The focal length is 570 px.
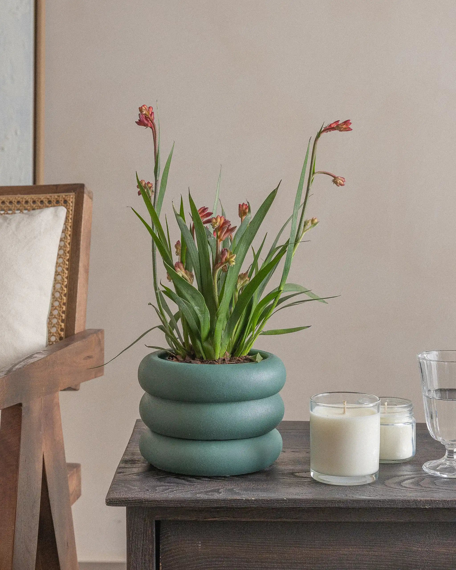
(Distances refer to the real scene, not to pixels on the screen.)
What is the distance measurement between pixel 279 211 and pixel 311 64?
413 millimetres

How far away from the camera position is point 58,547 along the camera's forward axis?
3.36ft

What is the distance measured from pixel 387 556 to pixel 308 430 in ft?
0.98

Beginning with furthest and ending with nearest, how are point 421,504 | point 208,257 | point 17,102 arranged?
point 17,102 > point 208,257 > point 421,504

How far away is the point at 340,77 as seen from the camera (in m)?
1.58

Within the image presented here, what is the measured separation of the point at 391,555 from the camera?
2.11 feet

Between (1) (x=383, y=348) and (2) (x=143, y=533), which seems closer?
(2) (x=143, y=533)

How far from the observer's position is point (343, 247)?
1595mm

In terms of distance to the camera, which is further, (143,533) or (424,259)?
(424,259)

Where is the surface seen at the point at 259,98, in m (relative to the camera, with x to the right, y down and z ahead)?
(0.09, -0.52, 1.58)

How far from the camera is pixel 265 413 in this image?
721 millimetres

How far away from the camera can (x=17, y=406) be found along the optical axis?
0.86 meters

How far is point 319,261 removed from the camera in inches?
62.7

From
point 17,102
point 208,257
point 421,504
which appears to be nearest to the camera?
point 421,504

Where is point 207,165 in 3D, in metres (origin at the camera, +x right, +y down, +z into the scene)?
(-0.06, -0.33, 1.59)

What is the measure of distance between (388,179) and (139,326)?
81 centimetres

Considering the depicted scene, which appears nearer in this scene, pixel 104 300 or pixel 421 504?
pixel 421 504

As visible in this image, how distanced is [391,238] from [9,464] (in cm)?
115

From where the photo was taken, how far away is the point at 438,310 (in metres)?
1.60

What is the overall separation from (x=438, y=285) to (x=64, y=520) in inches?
44.4

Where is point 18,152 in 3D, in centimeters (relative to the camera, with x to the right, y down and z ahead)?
(-56, -35, 152)

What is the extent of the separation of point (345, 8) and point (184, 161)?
607 mm

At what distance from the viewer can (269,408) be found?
2.39 ft
